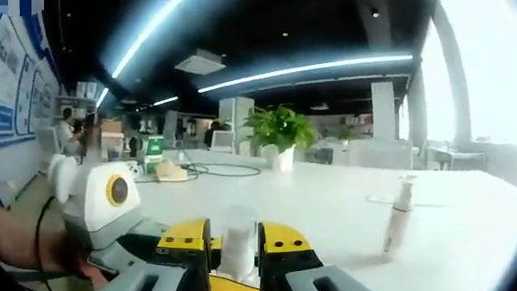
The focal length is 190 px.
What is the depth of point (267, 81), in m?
4.792
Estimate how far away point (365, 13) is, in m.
1.946
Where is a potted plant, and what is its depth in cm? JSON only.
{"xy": [281, 129], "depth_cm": 85.8}
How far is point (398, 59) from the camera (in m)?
2.705
